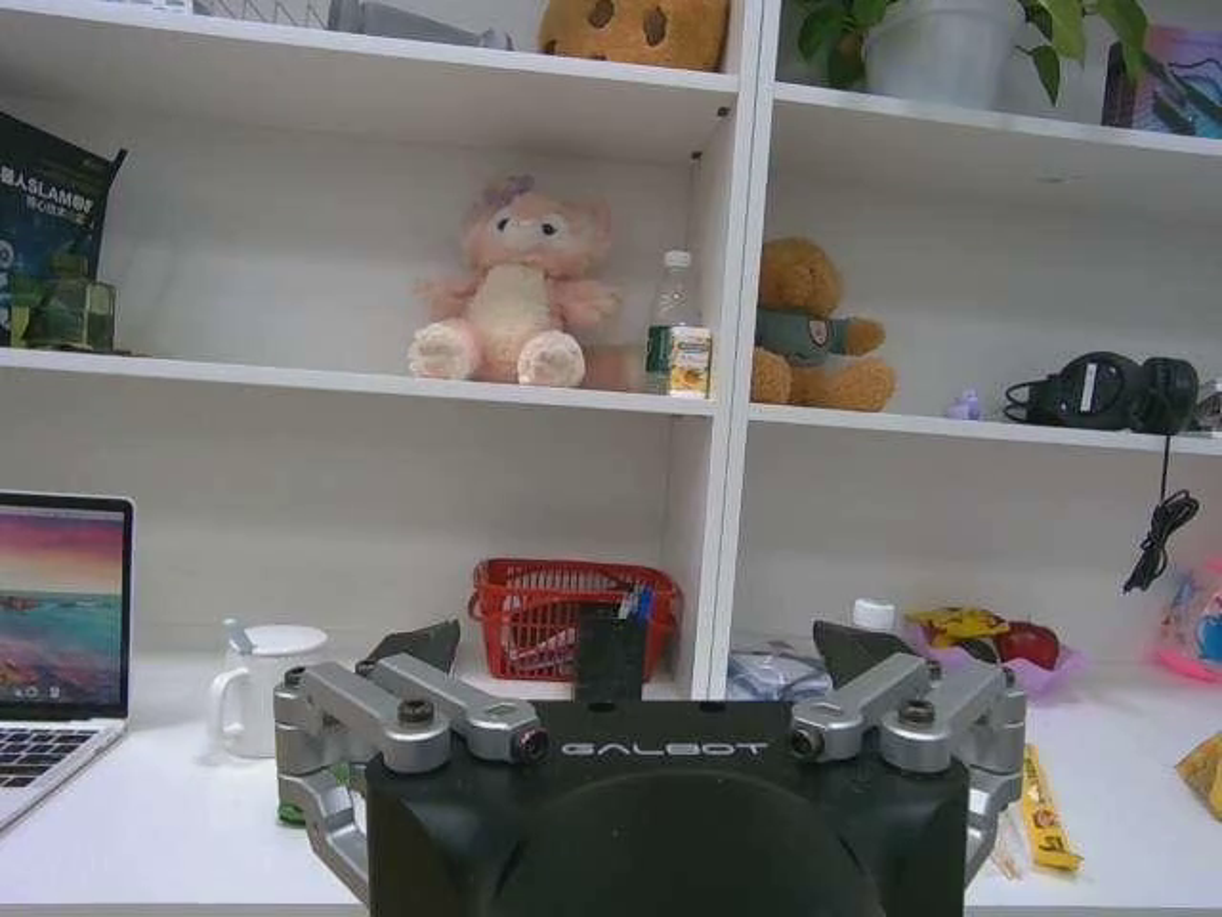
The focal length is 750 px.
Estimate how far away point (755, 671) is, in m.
0.846
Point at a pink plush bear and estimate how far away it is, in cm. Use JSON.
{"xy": [503, 325], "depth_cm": 87.8}
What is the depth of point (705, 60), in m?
0.855
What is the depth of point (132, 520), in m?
0.670
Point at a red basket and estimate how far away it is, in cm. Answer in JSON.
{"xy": [527, 600], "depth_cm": 86.3}
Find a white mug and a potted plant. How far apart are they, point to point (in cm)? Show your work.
White mug: pixel (239, 698), depth ≈ 64.4 cm
Potted plant: pixel (919, 48), depth ≈ 84.2 cm
Gap in the image plane ≈ 95.3 cm
Depth gap = 84.2 - 64.4 = 19.8 cm
Distance = √(gap in the image plane² + depth gap²) = √(95.3² + 19.8²) = 97.3 cm
